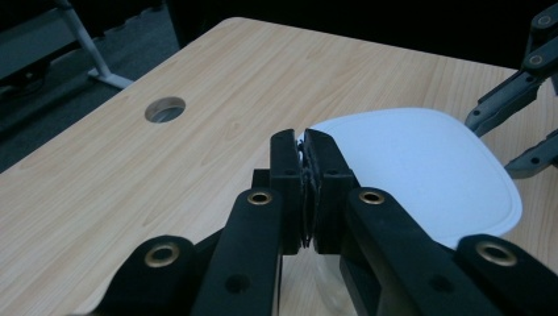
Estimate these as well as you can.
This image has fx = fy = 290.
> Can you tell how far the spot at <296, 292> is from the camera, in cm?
20.1 cm.
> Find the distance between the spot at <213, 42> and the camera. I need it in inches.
17.7 in.
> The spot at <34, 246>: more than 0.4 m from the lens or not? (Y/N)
N.
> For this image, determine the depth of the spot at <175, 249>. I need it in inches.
2.3 in.
